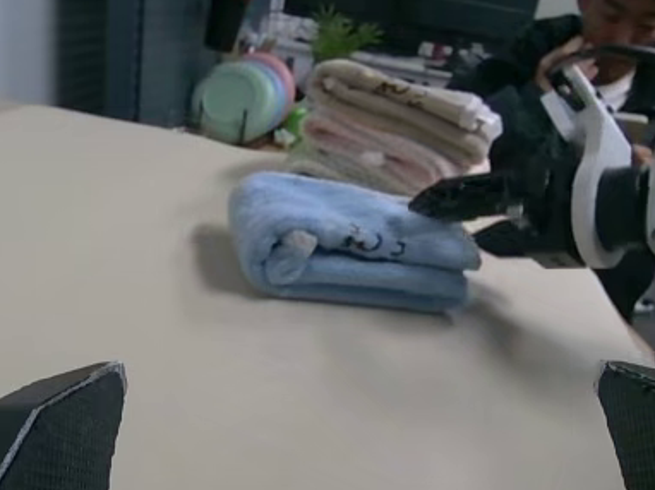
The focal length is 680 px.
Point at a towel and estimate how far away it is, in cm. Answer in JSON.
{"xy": [316, 239], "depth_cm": 39.8}
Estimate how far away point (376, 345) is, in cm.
36.8
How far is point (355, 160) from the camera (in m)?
0.593
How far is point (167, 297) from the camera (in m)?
0.377
